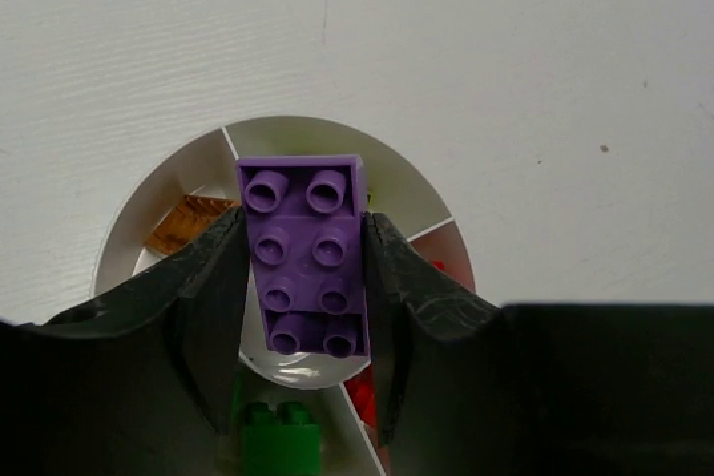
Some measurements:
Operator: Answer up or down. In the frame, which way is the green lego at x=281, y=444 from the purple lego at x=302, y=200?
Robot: down
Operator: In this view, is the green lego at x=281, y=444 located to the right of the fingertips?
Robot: No
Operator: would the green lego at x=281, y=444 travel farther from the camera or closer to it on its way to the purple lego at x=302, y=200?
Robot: closer
